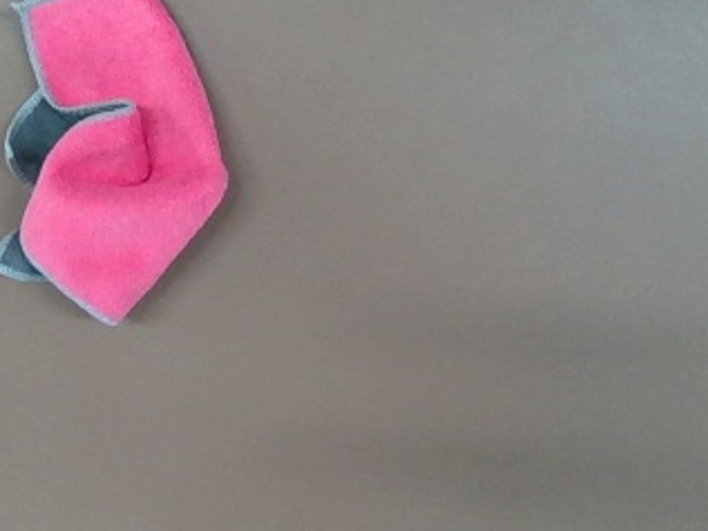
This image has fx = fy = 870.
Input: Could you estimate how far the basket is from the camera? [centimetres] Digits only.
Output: not in frame
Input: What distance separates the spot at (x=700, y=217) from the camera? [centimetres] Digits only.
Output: 61
